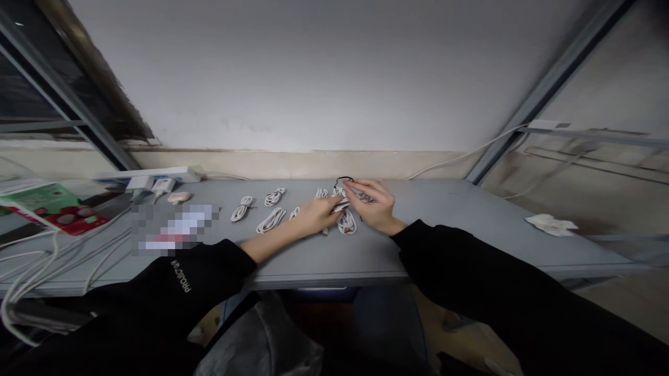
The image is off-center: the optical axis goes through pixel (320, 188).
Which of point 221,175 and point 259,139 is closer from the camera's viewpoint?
point 259,139

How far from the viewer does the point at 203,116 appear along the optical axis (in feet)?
1.47

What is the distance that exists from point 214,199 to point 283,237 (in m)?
0.31

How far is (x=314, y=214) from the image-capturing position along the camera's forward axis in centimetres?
27.8

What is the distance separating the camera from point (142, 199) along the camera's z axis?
16.86 inches

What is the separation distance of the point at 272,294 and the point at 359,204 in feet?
1.40

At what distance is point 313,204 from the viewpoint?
28.7cm

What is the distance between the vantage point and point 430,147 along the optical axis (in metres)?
0.54

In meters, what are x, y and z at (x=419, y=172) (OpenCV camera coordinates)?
(0.355, -0.076, 0.593)

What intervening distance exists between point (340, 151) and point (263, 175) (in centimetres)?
27.8

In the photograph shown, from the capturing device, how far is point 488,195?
515 millimetres

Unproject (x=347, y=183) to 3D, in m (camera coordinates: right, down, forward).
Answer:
(0.043, -0.012, 0.274)

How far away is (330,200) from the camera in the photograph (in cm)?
28.7

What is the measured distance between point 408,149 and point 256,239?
0.55 meters

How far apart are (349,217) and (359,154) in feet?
0.94

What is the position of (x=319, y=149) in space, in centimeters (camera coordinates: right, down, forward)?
(-0.5, -15.9, 50.7)

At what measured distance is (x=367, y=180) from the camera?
0.897 feet

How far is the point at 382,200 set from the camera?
0.832ft

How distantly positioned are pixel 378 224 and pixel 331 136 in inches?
14.33
